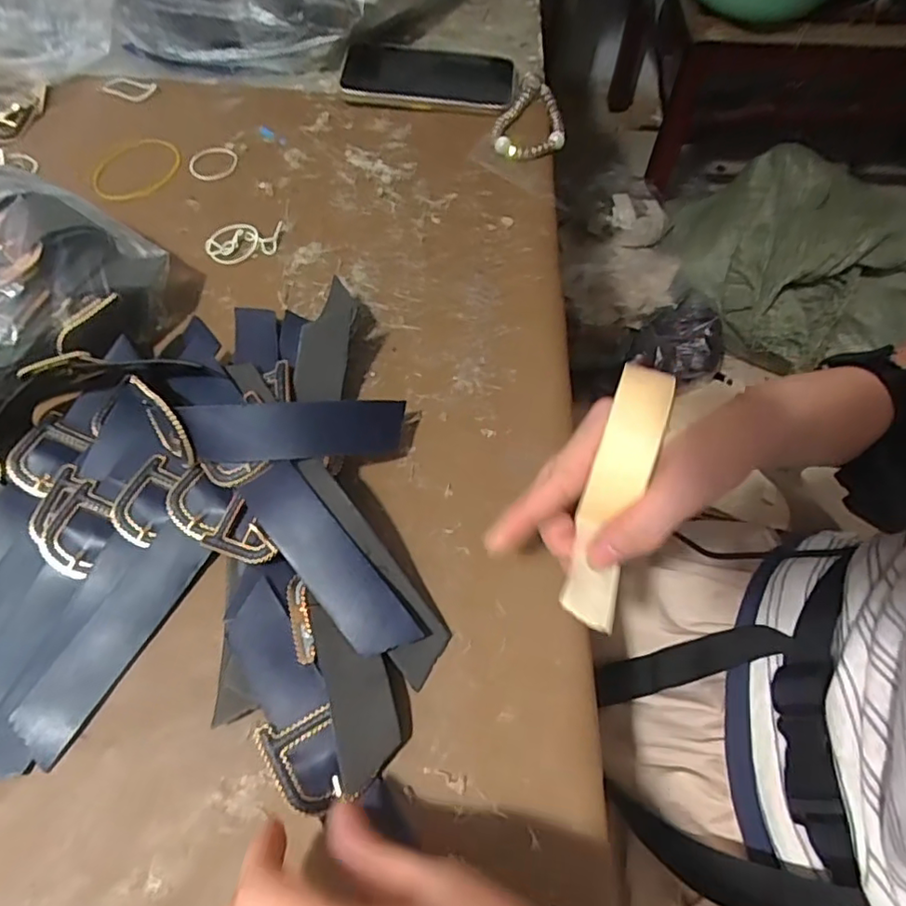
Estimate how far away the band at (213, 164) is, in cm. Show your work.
Opposite edges: (188, 164), (237, 164)
Physical size: about 4.2 cm
Size in the image = 237 - 188 = 49 px
Focal length: about 590 px
Distance = focal length * physical size / size in the image = 590 * 4.2 / 49 = 50.6 cm
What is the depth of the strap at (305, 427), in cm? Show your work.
Opposite edges: (186, 430), (404, 424)
Physical size: about 12.3 cm
Size in the image = sqrt((404 - 186)^2 + (430 - 424)^2) = 218 px
Distance = focal length * physical size / size in the image = 590 * 12.3 / 218 = 33.3 cm
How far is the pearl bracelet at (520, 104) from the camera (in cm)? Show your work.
Opposite edges: (528, 72), (528, 160)
Physical size: about 7.8 cm
Size in the image = 160 - 72 = 88 px
Distance = focal length * physical size / size in the image = 590 * 7.8 / 88 = 52.3 cm
